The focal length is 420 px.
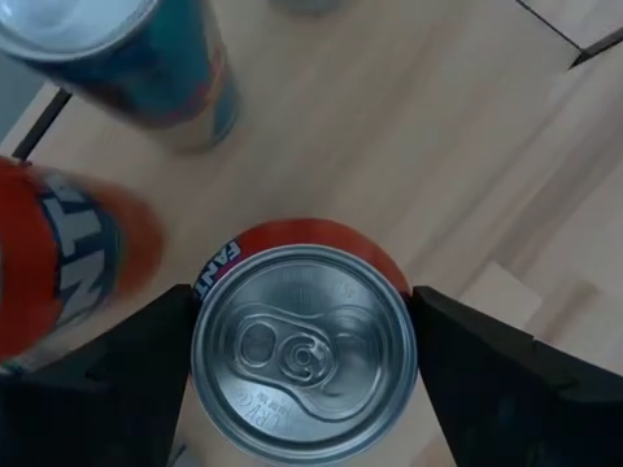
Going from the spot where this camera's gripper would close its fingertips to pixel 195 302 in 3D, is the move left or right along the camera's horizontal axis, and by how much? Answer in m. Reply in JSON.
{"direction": "left", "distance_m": 0.026}

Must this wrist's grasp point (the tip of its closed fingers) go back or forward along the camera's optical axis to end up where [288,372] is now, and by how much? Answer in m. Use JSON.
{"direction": "back", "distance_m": 0.018}

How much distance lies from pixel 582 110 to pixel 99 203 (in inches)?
10.17

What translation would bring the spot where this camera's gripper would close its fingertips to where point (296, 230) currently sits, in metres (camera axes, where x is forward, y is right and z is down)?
(-0.010, -0.004, -0.021)

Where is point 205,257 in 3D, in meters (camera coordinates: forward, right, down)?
(0.202, -0.052, 0.012)

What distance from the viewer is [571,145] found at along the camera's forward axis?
0.252 m

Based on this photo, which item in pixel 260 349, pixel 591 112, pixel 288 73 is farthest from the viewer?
pixel 591 112

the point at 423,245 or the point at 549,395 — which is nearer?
the point at 549,395

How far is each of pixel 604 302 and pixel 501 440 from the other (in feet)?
0.763

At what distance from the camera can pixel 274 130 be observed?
198mm

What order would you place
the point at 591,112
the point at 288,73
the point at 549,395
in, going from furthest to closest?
the point at 591,112
the point at 288,73
the point at 549,395

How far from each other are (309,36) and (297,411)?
0.166 meters

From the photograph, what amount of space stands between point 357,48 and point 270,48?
40 millimetres

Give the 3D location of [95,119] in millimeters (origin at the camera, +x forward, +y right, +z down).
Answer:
(194, -105, -55)

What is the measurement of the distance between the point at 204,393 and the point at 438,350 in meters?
0.052

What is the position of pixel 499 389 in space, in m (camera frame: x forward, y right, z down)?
(0.075, 0.032, 0.027)

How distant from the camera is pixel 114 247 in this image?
143 millimetres

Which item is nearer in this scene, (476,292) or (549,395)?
(549,395)

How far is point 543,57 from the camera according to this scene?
202 mm

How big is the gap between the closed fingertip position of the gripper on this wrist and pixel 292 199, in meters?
0.099

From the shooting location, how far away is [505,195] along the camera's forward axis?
25.3 centimetres

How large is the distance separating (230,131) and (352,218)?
0.234 ft

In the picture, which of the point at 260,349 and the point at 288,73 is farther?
the point at 288,73

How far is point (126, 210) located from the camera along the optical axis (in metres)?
0.163

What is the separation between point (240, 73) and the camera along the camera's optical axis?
0.195m

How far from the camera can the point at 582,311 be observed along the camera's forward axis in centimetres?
26.1

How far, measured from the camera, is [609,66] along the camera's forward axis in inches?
9.81
